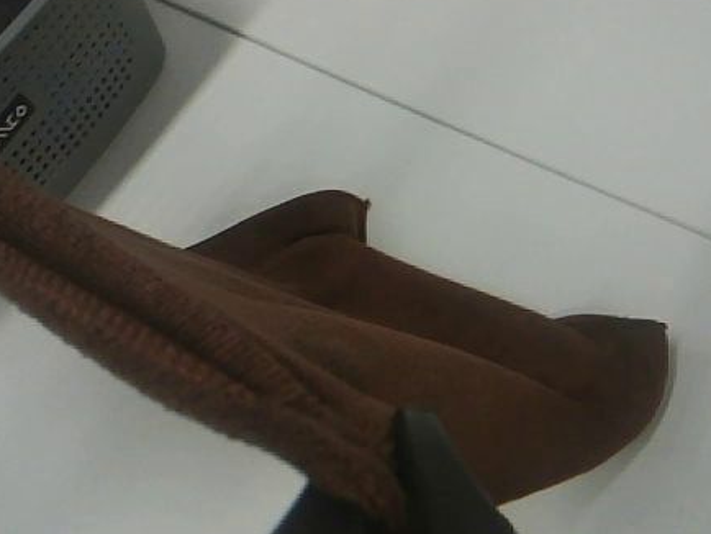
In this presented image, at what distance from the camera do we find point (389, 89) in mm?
661

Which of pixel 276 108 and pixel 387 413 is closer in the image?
pixel 387 413

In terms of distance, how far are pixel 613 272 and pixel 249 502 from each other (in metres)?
0.293

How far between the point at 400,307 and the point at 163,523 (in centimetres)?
20.9

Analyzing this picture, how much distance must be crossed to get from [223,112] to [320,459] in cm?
60.6

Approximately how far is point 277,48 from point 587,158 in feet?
0.900

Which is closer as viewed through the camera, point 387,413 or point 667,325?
point 387,413

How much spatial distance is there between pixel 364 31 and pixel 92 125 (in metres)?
0.232

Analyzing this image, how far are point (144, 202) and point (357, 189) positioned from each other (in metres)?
0.169

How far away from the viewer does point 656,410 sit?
1.689 ft

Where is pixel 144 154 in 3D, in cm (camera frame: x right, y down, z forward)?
(-17.0, -9.1, 67.1)

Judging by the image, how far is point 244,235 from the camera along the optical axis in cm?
59.3

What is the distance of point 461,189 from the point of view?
616 millimetres

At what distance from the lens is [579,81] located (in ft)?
2.088

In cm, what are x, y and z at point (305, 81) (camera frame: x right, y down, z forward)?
(-4.1, -15.4, 67.9)

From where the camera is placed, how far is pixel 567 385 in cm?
51.2

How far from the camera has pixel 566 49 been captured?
65.0 cm

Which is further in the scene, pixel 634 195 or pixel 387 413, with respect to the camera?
pixel 634 195

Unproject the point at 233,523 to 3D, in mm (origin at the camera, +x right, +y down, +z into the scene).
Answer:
(-78, 165, 535)

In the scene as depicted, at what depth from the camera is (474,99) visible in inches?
25.41

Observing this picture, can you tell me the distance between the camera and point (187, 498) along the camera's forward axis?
546 mm
